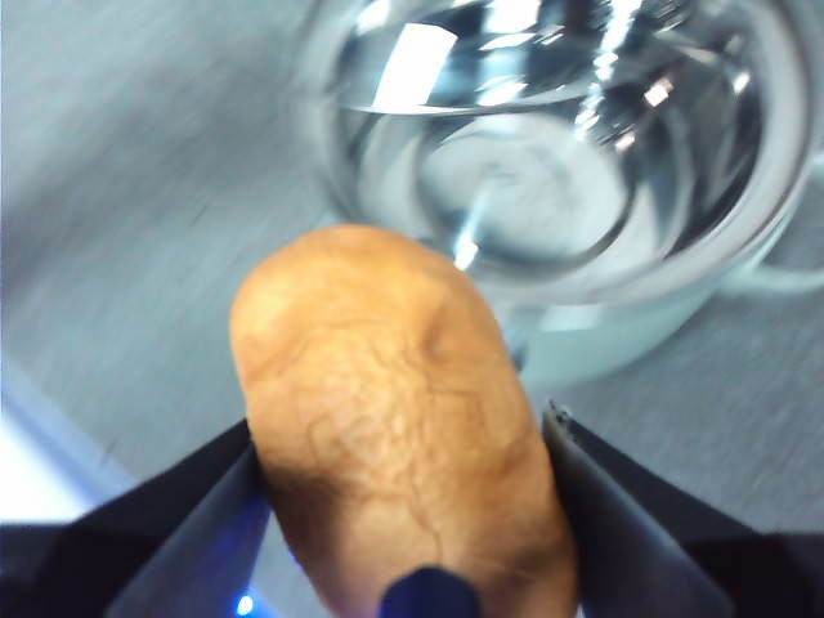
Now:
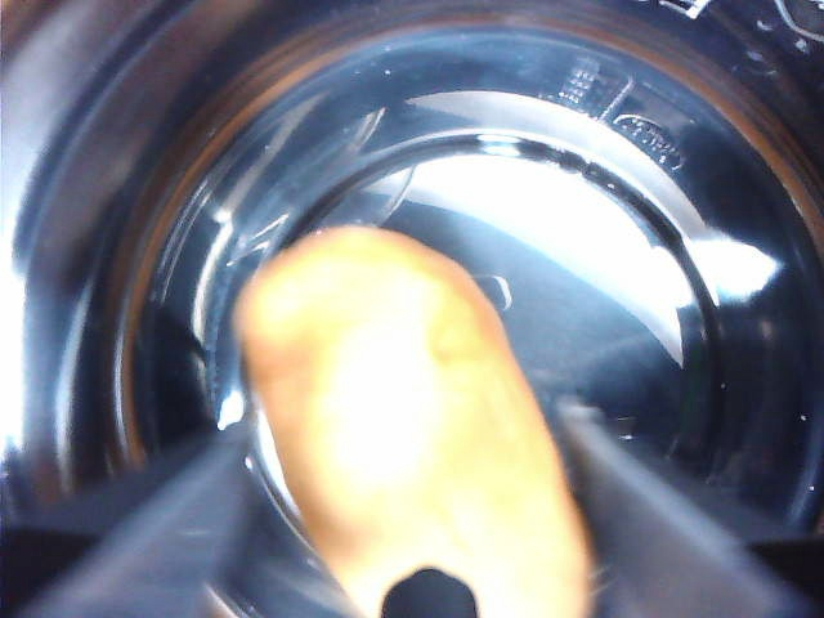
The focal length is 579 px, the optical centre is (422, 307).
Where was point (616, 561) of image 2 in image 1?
on the gripper
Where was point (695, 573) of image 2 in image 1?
on the gripper
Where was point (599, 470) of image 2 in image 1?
on the gripper
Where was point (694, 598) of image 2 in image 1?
on the gripper
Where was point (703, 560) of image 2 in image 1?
on the gripper
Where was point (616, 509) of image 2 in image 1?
on the gripper
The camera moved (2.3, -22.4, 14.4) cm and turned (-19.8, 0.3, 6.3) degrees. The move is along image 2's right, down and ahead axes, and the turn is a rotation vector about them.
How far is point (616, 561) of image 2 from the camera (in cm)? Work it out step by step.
Match in image 1: it moves with the camera, so can't triangulate
Depth ≈ 10.6 cm
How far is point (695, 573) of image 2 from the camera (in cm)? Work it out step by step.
Match in image 1: it moves with the camera, so can't triangulate
Depth ≈ 8.3 cm
